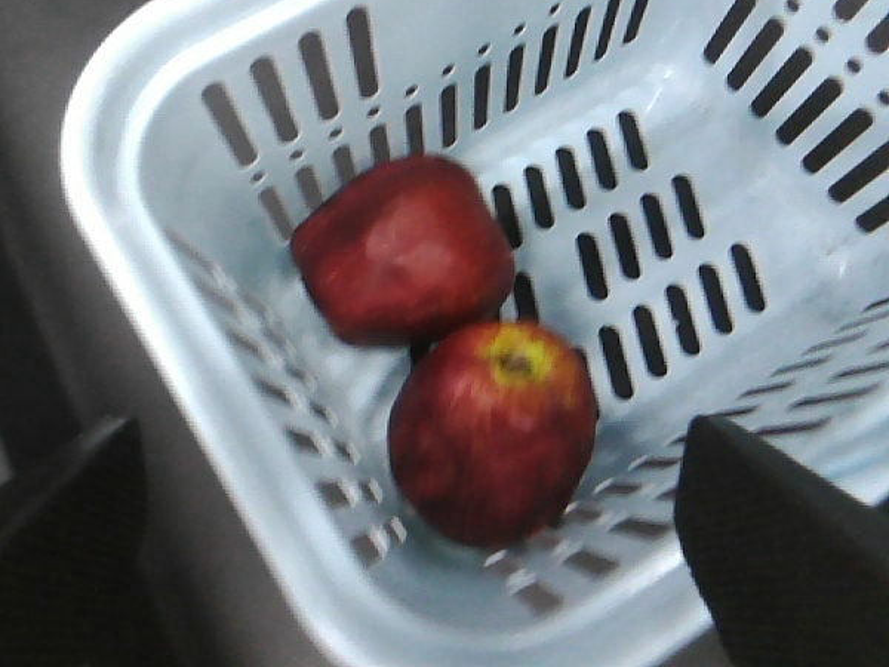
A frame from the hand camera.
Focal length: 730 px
If you ran np.flipud on the photo, which side would the basket at pixel x=667, y=122 appear on, left or right?
=> right
The basket at pixel x=667, y=122 would fall on which page of a book spread, left or right, if the image is printed as-is?
=> right
